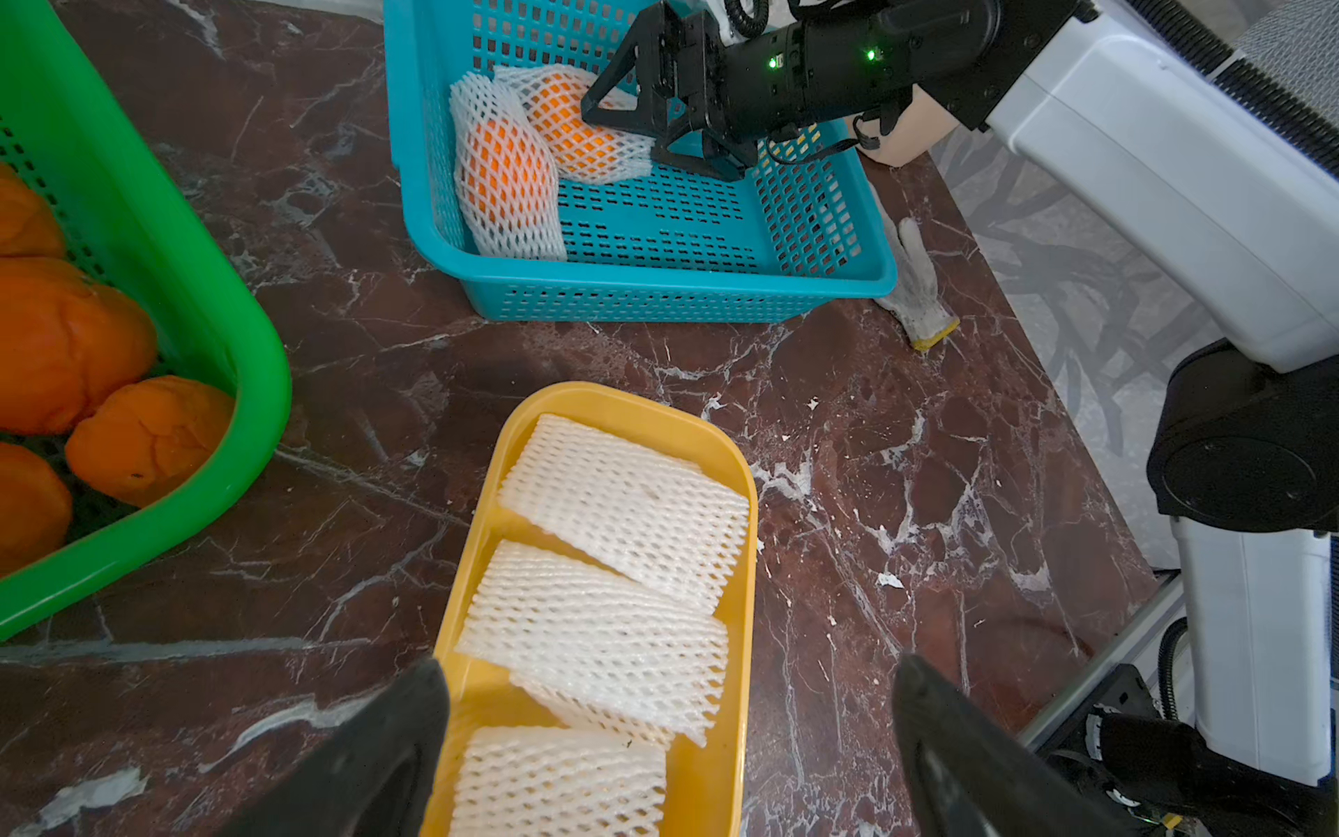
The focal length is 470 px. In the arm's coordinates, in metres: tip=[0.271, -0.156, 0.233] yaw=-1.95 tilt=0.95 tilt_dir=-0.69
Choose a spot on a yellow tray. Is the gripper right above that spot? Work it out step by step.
Yellow tray: pixel (704, 794)
Where the gripper would land: (539, 658)
Gap right in the image ~ 0.096 m
Gap up in the image ~ -0.062 m
Image right, in the arm's axes = (cos(yaw), sin(yaw)) = (cos(-1.95), sin(-1.95)) = (-0.370, -0.929)
Image up, in the arm's axes = (-sin(yaw), cos(yaw)) = (0.929, -0.370)
Move = gap right * image right + gap up * image up = 0.096 * (-0.370, -0.929) + (-0.062) * (0.929, -0.370) = (-0.093, -0.066) m
New position = tip + move = (0.271, -0.156) + (-0.093, -0.066) = (0.178, -0.222) m
Length of the move = sqrt((-0.093)**2 + (-0.066)**2) = 0.114 m
Lined up (within 0.02 m)? 0.114 >= 0.02, so no
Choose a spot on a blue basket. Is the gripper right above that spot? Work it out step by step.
Blue basket: pixel (690, 248)
Where the gripper would land: (539, 658)
Gap right in the image ~ 0.112 m
Gap up in the image ~ 0.321 m
Image right, in the arm's axes = (cos(yaw), sin(yaw)) = (cos(-1.95), sin(-1.95)) = (-0.370, -0.929)
Image up, in the arm's axes = (-sin(yaw), cos(yaw)) = (0.929, -0.370)
Move = gap right * image right + gap up * image up = 0.112 * (-0.370, -0.929) + 0.321 * (0.929, -0.370) = (0.257, -0.223) m
New position = tip + move = (0.271, -0.156) + (0.257, -0.223) = (0.528, -0.379) m
Length of the move = sqrt(0.257**2 + (-0.223)**2) = 0.340 m
Lined up (within 0.02 m)? 0.340 >= 0.02, so no
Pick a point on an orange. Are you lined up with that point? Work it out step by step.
Orange: pixel (137, 448)
Where the gripper would land: (539, 658)
Gap right in the image ~ -0.175 m
Gap up in the image ~ 0.077 m
Image right, in the arm's axes = (cos(yaw), sin(yaw)) = (cos(-1.95), sin(-1.95)) = (-0.370, -0.929)
Image up, in the arm's axes = (-sin(yaw), cos(yaw)) = (0.929, -0.370)
Move = gap right * image right + gap up * image up = -0.175 * (-0.370, -0.929) + 0.077 * (0.929, -0.370) = (0.136, 0.134) m
New position = tip + move = (0.271, -0.156) + (0.136, 0.134) = (0.407, -0.022) m
Length of the move = sqrt(0.136**2 + 0.134**2) = 0.191 m
Lined up (within 0.02 m)? 0.191 >= 0.02, so no
